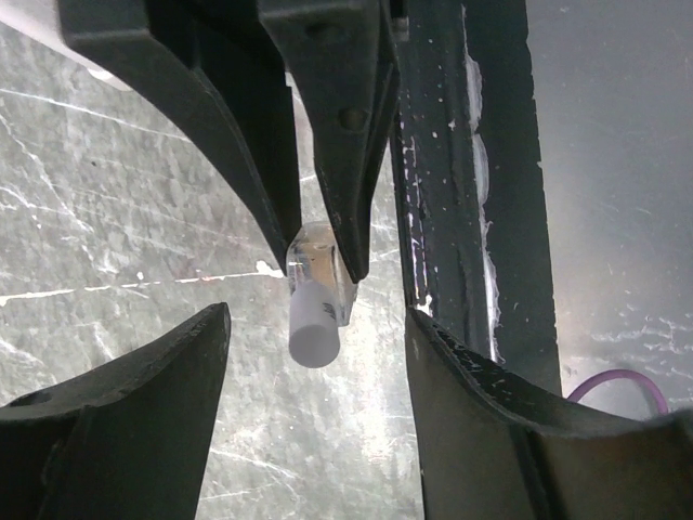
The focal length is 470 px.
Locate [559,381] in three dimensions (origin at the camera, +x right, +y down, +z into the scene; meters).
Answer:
(0.185, 0.106, 0.407)

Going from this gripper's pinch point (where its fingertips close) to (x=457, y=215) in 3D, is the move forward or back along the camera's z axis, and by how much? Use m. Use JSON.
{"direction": "forward", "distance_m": 0.264}

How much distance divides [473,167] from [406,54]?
0.115 metres

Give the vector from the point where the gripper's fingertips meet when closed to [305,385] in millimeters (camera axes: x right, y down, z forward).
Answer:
(-29, 99, 290)

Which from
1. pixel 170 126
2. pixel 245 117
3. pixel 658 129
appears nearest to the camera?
pixel 245 117

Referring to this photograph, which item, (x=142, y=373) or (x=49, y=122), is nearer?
(x=142, y=373)

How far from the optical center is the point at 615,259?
398mm

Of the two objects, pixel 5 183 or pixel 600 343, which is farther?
pixel 5 183

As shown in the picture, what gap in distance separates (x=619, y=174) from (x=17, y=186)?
57.0cm

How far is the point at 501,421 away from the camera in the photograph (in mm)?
64

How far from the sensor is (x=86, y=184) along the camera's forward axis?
1.502ft

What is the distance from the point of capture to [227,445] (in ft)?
1.483

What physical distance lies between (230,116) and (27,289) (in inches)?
18.33

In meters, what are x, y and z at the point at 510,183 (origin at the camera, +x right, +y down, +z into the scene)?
(0.141, -0.065, 0.404)

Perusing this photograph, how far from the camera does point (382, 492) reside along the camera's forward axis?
1.427 feet

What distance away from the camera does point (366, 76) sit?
0.108 m

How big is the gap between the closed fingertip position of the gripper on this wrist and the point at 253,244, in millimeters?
302

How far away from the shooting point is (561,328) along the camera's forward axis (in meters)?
0.406

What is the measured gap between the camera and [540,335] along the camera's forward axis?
0.407m

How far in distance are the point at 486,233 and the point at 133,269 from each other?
1.104 feet

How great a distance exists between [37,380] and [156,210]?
0.732ft

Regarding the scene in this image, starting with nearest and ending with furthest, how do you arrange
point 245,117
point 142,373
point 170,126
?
1. point 142,373
2. point 245,117
3. point 170,126

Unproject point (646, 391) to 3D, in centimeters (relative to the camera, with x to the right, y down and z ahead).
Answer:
(25.6, 11.2, 40.0)

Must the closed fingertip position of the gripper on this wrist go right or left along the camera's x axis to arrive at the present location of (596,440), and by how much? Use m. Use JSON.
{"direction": "right", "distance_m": 0.033}

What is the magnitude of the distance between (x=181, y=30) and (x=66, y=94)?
44.8 cm

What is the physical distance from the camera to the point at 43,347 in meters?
0.473

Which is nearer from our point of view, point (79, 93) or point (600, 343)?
point (600, 343)
